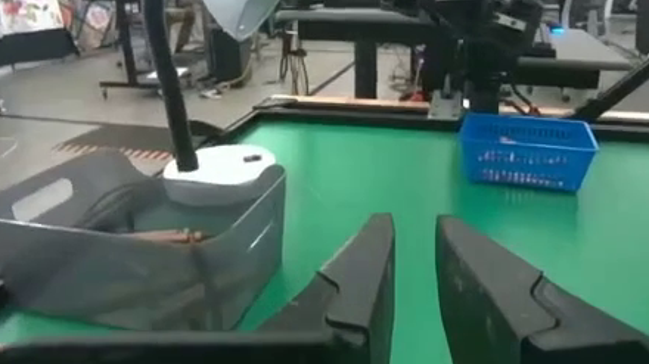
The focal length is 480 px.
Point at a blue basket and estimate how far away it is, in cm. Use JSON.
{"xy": [524, 152], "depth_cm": 53.7}
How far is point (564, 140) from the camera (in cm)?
61.3
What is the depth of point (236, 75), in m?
4.523
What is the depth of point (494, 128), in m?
0.635
